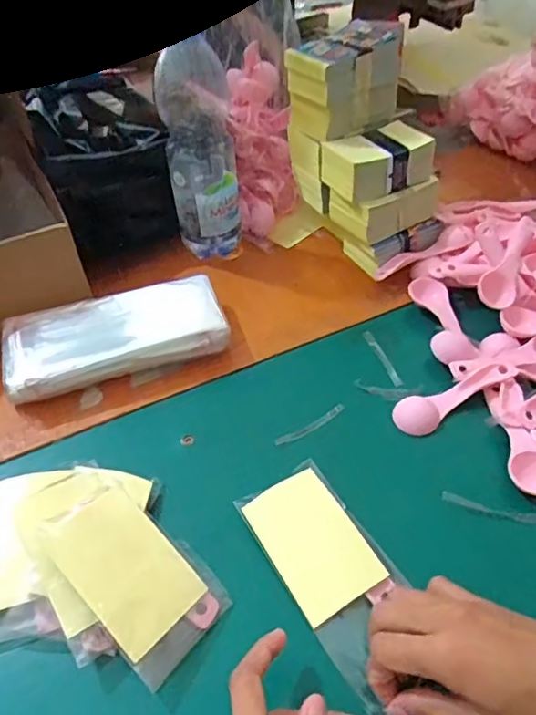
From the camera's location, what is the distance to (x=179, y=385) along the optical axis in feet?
1.61

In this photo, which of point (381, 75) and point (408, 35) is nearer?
point (381, 75)

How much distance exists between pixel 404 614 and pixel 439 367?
0.755 ft

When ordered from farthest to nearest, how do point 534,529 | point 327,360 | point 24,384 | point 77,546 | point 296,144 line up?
point 296,144 → point 327,360 → point 24,384 → point 534,529 → point 77,546

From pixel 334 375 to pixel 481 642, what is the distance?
256 millimetres

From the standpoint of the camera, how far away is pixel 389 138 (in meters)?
0.55

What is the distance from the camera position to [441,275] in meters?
0.54

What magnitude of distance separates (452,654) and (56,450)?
0.32m

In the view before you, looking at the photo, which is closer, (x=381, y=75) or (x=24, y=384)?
(x=24, y=384)

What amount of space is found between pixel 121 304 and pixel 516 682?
0.40 m

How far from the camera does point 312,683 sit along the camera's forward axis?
33.0cm

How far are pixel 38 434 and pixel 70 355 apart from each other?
0.229 feet

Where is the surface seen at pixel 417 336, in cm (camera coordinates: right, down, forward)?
(13.6, -1.9, 51.0)

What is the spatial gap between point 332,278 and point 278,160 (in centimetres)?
16.1

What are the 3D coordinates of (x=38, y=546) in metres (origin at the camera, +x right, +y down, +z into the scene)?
(-0.140, 0.116, 0.341)

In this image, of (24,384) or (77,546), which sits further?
(24,384)

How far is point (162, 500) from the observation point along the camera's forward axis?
41.3 centimetres

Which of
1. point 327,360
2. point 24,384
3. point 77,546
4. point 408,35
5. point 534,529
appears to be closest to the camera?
point 77,546

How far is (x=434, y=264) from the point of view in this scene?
557 mm

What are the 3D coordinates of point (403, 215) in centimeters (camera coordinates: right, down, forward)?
(13.7, -14.3, 56.3)

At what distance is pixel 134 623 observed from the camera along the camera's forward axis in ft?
1.09

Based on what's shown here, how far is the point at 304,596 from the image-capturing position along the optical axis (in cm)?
35.9

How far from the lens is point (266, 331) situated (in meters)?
0.53
